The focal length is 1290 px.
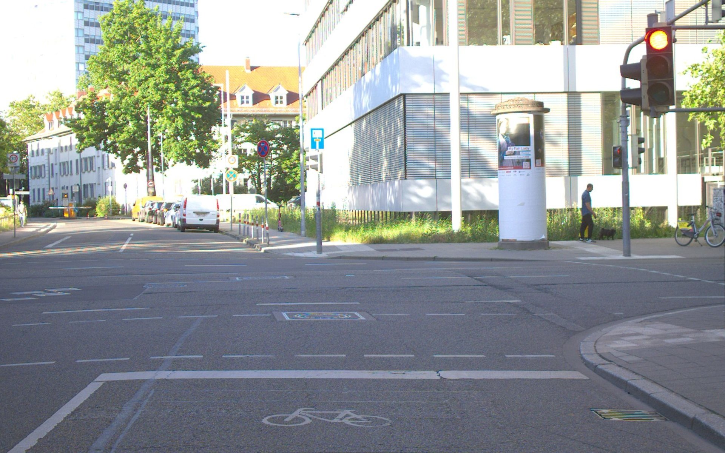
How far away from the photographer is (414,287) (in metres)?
22.0

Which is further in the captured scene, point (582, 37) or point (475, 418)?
point (582, 37)

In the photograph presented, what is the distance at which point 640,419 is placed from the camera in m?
9.53

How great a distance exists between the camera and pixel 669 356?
12430mm

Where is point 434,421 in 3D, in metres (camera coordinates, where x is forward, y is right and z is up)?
(9.21, 0.53, -1.41)

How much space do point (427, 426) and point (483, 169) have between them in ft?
126

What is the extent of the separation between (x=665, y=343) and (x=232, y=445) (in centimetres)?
674

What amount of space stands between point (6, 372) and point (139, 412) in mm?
3184

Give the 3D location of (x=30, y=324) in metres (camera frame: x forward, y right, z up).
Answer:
(16.67, -4.25, -1.31)

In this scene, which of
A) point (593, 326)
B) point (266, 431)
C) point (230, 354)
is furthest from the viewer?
point (593, 326)

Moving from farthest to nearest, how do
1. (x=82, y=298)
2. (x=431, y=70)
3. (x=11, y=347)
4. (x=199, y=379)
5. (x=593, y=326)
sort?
(x=431, y=70), (x=82, y=298), (x=593, y=326), (x=11, y=347), (x=199, y=379)

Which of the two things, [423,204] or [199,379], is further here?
[423,204]

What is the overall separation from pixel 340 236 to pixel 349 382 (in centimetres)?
3370

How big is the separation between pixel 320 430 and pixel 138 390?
245cm

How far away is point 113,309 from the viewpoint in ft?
60.6

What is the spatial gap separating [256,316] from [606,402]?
282 inches

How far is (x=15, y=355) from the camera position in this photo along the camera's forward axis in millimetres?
13562

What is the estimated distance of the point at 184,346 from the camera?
13.7 metres

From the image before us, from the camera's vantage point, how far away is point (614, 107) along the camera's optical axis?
56413 mm

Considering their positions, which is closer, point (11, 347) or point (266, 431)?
point (266, 431)

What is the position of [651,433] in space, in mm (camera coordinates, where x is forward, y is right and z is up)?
(8812, 1982, -1435)

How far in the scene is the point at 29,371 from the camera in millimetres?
12080

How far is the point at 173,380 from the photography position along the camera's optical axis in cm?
1115
